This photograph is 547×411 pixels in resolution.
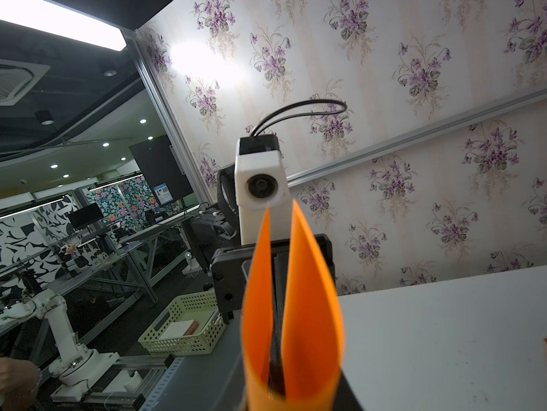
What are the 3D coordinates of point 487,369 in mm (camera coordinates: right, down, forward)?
(394, 282, 411)

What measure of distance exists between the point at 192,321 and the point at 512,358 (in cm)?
91.5

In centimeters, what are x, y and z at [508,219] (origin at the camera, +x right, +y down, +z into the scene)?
(62.1, 3.5, 58.3)

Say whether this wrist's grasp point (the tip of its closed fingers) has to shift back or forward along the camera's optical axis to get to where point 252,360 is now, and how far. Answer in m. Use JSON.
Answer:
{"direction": "back", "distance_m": 0.028}

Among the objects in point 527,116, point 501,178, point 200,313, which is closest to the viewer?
point 527,116

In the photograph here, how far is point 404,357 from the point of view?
491mm

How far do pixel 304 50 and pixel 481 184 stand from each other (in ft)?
1.854

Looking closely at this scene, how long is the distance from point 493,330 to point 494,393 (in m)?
0.130

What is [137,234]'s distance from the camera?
0.959m

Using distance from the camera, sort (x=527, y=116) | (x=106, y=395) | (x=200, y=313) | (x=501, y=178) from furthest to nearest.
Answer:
(x=200, y=313)
(x=106, y=395)
(x=501, y=178)
(x=527, y=116)

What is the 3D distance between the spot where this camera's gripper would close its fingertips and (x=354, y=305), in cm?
67.5

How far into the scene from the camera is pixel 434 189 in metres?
0.615

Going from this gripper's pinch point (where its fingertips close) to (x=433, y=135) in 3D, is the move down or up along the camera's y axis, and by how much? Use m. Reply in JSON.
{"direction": "up", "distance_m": 0.212}

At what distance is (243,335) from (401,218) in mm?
714

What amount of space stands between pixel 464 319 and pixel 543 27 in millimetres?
605

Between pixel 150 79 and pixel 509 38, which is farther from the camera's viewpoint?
pixel 150 79

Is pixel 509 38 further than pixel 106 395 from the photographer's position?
No

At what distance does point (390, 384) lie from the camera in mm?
456

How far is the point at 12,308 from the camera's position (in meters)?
0.773

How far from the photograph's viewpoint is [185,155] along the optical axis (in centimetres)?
78.9

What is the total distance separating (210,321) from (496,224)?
878mm

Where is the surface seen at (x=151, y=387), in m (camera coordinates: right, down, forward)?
(-0.370, 0.516, 0.716)

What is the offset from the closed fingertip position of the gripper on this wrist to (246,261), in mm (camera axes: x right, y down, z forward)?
(-25, -9, 86)

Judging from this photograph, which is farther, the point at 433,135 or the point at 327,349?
the point at 433,135

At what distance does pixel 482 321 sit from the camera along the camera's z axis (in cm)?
48.9

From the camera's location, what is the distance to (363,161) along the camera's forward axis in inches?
24.60

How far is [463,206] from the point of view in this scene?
0.607 m
